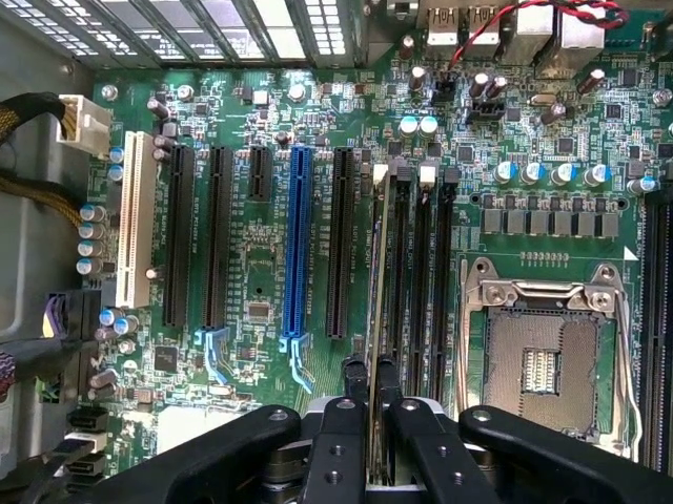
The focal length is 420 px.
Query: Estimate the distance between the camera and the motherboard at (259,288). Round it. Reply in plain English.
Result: Relative to the camera, the motherboard at (259,288) sits at a depth of 21 centimetres.
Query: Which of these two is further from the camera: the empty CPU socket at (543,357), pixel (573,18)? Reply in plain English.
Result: Measured from the camera, the farther of the empty CPU socket at (543,357) and pixel (573,18) is the empty CPU socket at (543,357).
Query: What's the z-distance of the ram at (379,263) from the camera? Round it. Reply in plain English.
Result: Seen from the camera, the ram at (379,263) lies at a depth of 19 centimetres.
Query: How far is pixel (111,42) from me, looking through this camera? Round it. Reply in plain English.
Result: Relative to the camera, pixel (111,42) sits at a depth of 19 centimetres.
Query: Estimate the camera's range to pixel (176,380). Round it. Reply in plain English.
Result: The range from the camera to pixel (176,380) is 21 centimetres.
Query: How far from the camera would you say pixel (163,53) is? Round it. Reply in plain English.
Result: The distance between the lens and pixel (163,53) is 20 centimetres.
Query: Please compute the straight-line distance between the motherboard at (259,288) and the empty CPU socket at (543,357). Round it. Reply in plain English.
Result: The empty CPU socket at (543,357) lies at a distance from the motherboard at (259,288) of about 14 centimetres.
